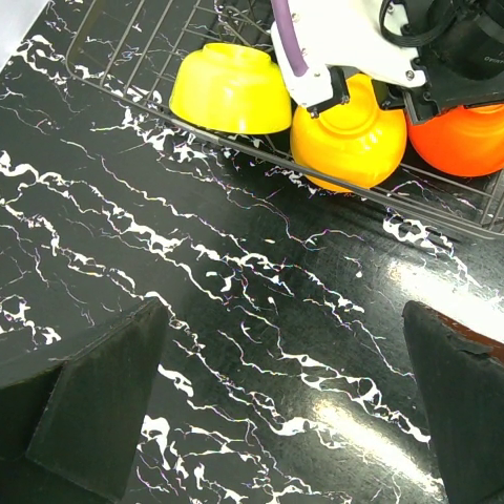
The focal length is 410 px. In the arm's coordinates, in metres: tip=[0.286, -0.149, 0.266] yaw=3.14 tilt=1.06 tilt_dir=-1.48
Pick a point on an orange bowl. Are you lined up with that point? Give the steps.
Orange bowl: pixel (465, 142)
Where the gripper would land if lowered vertically: (330, 323)
Offset right in the image ≈ 0.120 m
Offset up in the image ≈ 0.149 m
Image right, in the arm's axes = (cos(yaw), sin(yaw)) = (cos(3.14), sin(3.14)) = (-1.000, 0.002)
Image up, in the arm's axes = (-sin(yaw), cos(yaw)) = (-0.002, -1.000)
Move = offset right × image right + offset up × image up = 0.120 × (-1.000, 0.002) + 0.149 × (-0.002, -1.000) = (-0.120, -0.149) m
Goal = tip + move = (0.286, -0.149) + (-0.120, -0.149) = (0.166, -0.298) m
Distance to move = √((-0.120)² + (-0.149)²) = 0.191 m
Lined up (within 0.02 m)? 0.191 ≥ 0.02, so no
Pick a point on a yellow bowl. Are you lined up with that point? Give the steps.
Yellow bowl: pixel (230, 89)
Where the gripper would land if lowered vertically: (330, 323)
Offset right in the image ≈ -0.071 m
Offset up in the image ≈ 0.184 m
Image right, in the arm's axes = (cos(yaw), sin(yaw)) = (cos(3.14), sin(3.14)) = (-1.000, 0.002)
Image up, in the arm's axes = (-sin(yaw), cos(yaw)) = (-0.002, -1.000)
Move = offset right × image right + offset up × image up = -0.071 × (-1.000, 0.002) + 0.184 × (-0.002, -1.000) = (0.071, -0.184) m
Goal = tip + move = (0.286, -0.149) + (0.071, -0.184) = (0.357, -0.333) m
Distance to move = √(0.071² + (-0.184)²) = 0.197 m
Lined up (within 0.02 m)? 0.197 ≥ 0.02, so no
